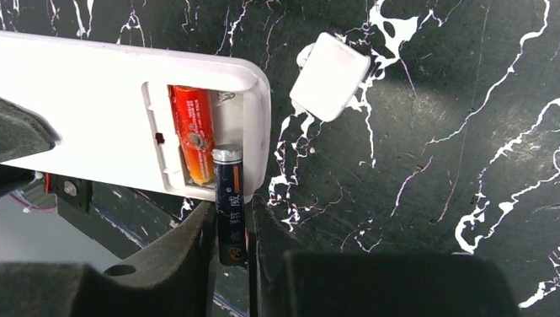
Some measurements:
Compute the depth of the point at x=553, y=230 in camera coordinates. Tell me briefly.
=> Depth: 22.4 centimetres.
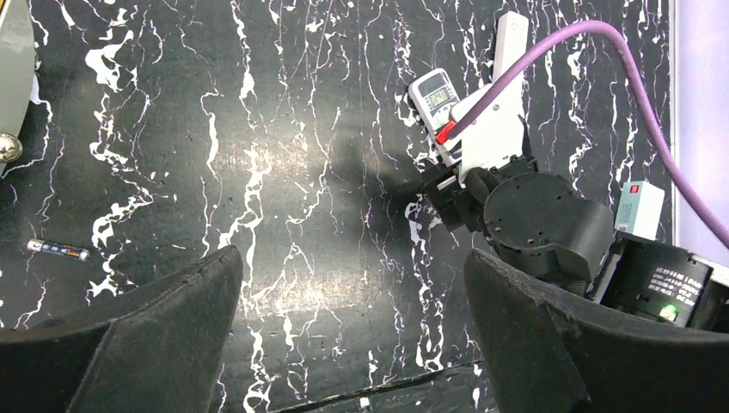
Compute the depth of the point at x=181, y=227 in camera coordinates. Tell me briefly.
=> Depth: 35.8 centimetres.
